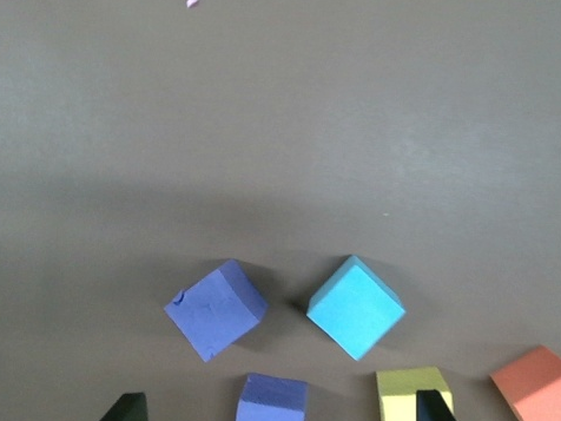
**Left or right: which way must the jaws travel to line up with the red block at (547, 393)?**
right

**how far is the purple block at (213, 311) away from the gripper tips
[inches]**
9.1 inches

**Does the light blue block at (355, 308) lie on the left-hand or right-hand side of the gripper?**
right

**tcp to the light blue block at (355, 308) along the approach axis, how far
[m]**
0.213 meters

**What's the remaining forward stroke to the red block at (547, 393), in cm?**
19.7 centimeters

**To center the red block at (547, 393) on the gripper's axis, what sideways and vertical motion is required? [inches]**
right: 8.1 inches, then down: 3.9 inches

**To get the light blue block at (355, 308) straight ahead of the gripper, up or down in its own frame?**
down

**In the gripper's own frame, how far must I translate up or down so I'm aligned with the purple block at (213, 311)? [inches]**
down: 1.3 inches

